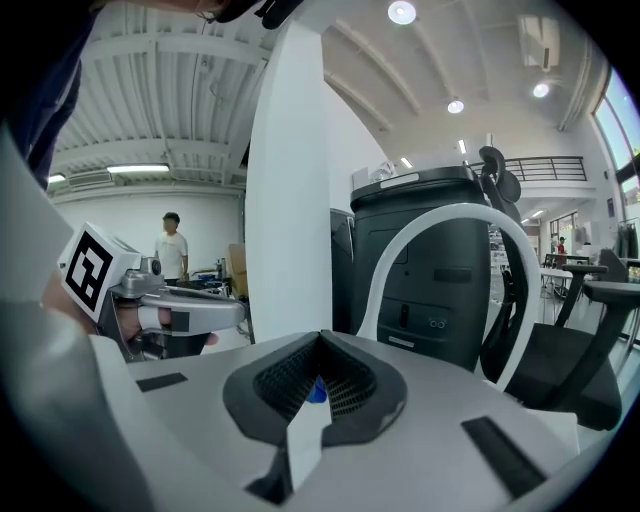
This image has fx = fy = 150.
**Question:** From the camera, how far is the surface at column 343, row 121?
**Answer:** 174.6 centimetres from the camera.

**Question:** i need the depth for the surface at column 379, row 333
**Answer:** 54.3 centimetres.

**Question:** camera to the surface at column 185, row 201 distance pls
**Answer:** 257.6 centimetres, roughly.

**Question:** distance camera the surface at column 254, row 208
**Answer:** Roughly 39.0 centimetres from the viewpoint.

